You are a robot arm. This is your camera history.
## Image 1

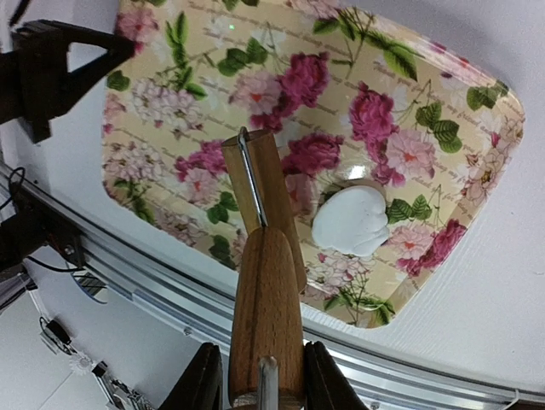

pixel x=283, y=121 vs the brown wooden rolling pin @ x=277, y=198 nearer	The brown wooden rolling pin @ x=277, y=198
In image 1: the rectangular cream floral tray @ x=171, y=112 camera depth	216 millimeters
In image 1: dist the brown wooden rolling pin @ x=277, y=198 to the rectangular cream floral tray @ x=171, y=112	122 millimeters
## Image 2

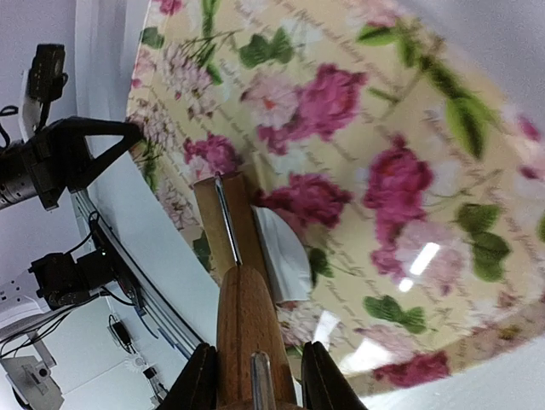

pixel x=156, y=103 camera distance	194 millimeters
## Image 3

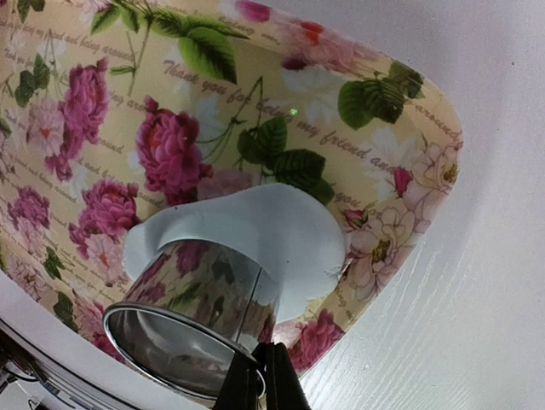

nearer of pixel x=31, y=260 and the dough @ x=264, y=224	The dough @ x=264, y=224
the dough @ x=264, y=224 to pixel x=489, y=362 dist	153 millimeters
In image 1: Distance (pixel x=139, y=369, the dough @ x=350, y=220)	510 millimeters
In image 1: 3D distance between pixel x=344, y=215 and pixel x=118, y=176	219 millimeters
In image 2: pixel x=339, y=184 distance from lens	119 millimeters
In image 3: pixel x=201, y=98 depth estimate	95 millimeters
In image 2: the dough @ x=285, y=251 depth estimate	152 millimeters
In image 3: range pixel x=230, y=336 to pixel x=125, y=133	85 millimeters
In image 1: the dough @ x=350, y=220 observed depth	198 millimeters
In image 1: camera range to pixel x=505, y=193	155 millimeters
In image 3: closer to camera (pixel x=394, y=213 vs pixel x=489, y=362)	Pixel x=394, y=213
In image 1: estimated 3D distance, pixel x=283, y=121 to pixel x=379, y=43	80 millimeters
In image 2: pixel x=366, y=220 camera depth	117 millimeters
